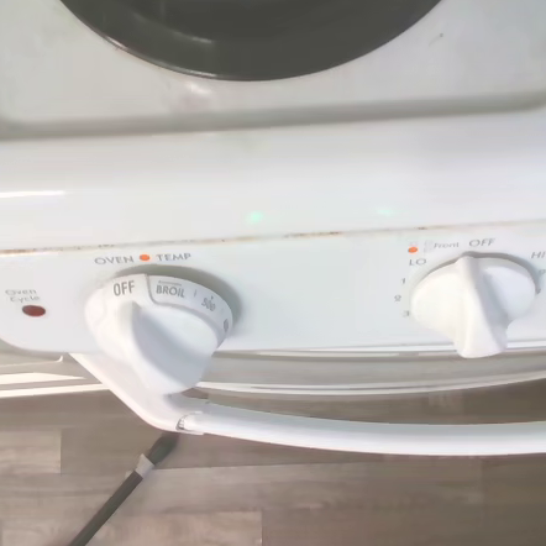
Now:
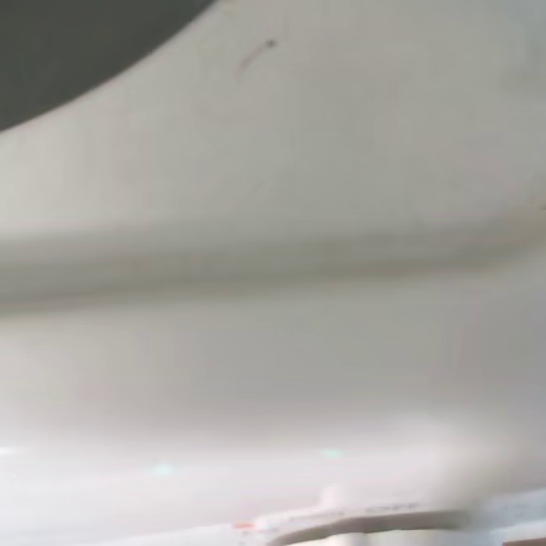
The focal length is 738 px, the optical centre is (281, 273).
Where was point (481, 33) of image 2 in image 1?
[522, 32]
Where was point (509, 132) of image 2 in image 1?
[533, 69]
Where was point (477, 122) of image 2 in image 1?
[520, 65]
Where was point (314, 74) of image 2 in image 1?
[456, 46]
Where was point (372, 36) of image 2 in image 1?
[479, 32]
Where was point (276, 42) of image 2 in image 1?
[443, 34]
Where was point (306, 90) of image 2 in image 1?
[453, 52]
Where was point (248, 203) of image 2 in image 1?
[429, 93]
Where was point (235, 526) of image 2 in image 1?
[410, 248]
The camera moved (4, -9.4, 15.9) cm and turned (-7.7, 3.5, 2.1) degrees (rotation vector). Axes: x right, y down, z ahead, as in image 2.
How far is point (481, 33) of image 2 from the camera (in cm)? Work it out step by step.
Match in image 1: (522, 32)
Lens distortion: small
With the camera's turn undone = (522, 32) rotated by (7.7, -3.5, -2.1) degrees = (474, -86)
Shift in y = -86 − 33 = -119 px
Pixels from centre = -86 − 273 = -359 px
Depth = (focal length × move down − pixels from centre × move ahead) / shift = (738 × (-9.4) − (-359) × 15.9) / (-119) = (-6937.2 − (-5708.1)) / (-119) = -1229.1 / (-119) = 10.3 cm
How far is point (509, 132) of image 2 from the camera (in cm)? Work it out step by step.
Match in image 1: (533, 69)
Lens distortion: small
With the camera's turn undone = (533, 69) rotated by (7.7, -3.5, -2.1) degrees = (485, -46)
Shift in y = -46 − 132 = -178 px
Pixels from centre = -46 − 273 = -319 px
Depth = (focal length × move down − pixels from centre × move ahead) / shift = (738 × (-9.4) − (-319) × 15.9) / (-178) = (-6937.2 − (-5072.1)) / (-178) = -1865.1 / (-178) = 10.5 cm
